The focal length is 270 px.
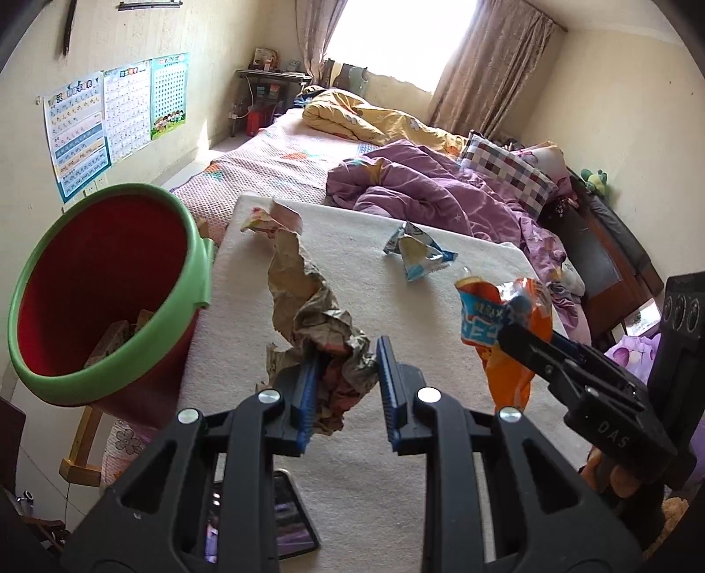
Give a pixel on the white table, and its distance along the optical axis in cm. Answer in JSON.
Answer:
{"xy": [396, 462], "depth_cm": 18.4}

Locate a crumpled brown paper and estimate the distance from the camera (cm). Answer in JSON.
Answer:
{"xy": [308, 308], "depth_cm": 10.6}

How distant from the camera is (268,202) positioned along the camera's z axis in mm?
364

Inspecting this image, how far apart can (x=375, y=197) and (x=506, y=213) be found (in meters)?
0.697

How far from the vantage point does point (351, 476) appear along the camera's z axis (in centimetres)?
17.0

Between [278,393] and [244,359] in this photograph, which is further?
[244,359]

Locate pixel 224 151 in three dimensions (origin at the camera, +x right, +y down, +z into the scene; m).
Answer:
(-1.150, -1.140, 2.096)

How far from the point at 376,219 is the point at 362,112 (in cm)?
167.6

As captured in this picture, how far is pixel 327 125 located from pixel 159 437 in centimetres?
179.9

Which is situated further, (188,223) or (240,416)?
(188,223)

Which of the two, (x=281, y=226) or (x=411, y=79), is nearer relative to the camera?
(x=281, y=226)

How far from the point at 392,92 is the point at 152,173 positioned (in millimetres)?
2305

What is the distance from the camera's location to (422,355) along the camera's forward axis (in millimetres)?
265

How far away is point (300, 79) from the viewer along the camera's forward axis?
6.778 ft

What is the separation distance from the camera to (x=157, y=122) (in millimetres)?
1243

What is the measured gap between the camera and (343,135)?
1.578 m

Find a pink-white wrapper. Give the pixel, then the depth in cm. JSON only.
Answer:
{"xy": [273, 217], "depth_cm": 29.6}

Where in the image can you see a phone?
[287, 519]

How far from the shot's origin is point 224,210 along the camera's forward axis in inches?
31.93

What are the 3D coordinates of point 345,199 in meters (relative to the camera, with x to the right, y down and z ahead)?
(-0.022, -0.292, 1.002)

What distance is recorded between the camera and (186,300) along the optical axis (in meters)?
0.176

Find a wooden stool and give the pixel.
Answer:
[83, 445]

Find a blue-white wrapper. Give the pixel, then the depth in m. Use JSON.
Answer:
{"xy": [417, 253], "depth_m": 0.332}
